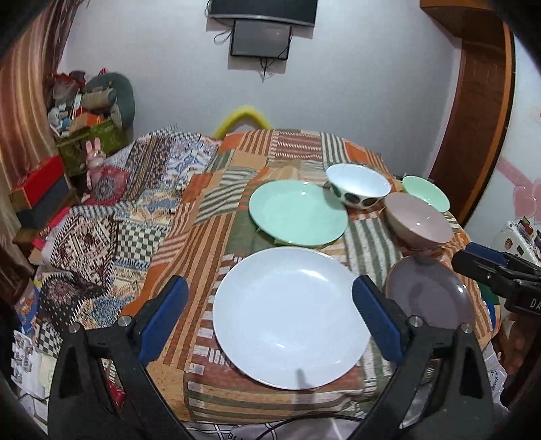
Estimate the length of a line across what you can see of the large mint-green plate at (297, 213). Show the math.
True size ≈ 18.3 cm
Edge pixels: (248, 206), (347, 219)
Apparent size = √((347 - 248)² + (219 - 206)²) = 100 px
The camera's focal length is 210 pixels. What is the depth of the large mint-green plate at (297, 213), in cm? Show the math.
Depth = focal length × true size / apparent size = 210 × 18.3 / 100 = 38.4 cm
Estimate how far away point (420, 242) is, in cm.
27.5
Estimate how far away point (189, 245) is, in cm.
36.8
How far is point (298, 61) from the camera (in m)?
1.185
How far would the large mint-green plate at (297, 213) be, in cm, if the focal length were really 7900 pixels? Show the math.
Depth = focal length × true size / apparent size = 7900 × 18.3 / 100 = 1445.7 cm
